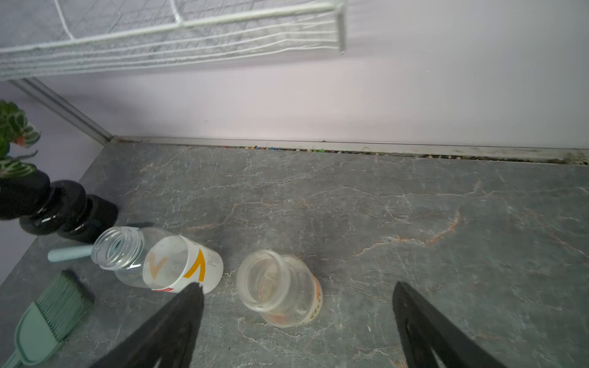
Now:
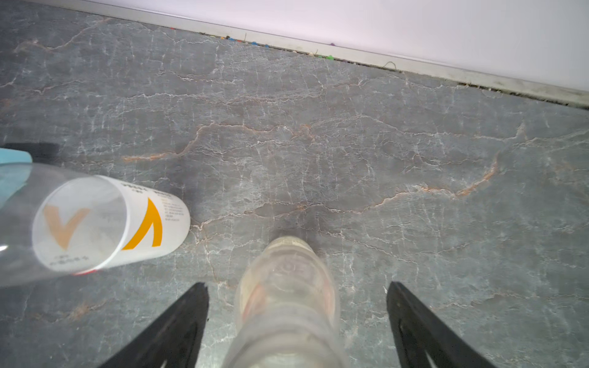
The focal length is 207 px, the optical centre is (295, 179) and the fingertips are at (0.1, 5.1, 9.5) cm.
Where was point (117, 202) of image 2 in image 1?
[182, 253]
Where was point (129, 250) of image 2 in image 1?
[186, 278]
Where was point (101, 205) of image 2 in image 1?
[174, 255]
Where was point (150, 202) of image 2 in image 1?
[200, 251]
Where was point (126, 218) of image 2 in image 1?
[187, 259]
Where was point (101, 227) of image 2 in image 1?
[171, 270]
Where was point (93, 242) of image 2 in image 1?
[166, 278]
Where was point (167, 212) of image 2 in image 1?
[209, 259]
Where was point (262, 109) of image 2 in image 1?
[274, 190]
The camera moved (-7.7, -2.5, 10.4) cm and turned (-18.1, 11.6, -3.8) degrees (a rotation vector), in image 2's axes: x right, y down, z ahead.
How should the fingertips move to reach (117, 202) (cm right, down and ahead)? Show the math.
Match in image 1: (182, 253)
Lens distortion: small, but non-square pixels can throw off triangulation
Depth by eye ≈ 14.5 cm
Right of the camera = (x - centre x) * depth / focal length = (117 - 295) * 14.5 / 207 = -12.5 cm
Down from the camera = (y - centre y) * depth / focal length = (202 - 179) * 14.5 / 207 = 1.6 cm
From the fingertips = (right, down, depth) - fingertips = (-12.5, 1.6, 14.5) - (0.1, 5.1, 9.5) = (-12.6, -3.5, 5.0) cm
Is that point where the fingertips would close? no
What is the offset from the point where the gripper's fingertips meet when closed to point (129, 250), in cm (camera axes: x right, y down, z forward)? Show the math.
Match in image 1: (186, 278)
Lens distortion: small, but non-square pixels can throw off triangulation
Depth by eye ≈ 15.8 cm
Right of the camera ≈ -12.7 cm
Down from the camera ≈ 5.1 cm
From the fingertips = (right, down, depth) - fingertips = (-12.7, 5.1, 15.8) - (0.1, 5.1, 9.5) = (-12.8, 0.0, 6.3) cm
Is that point where the fingertips would close? no
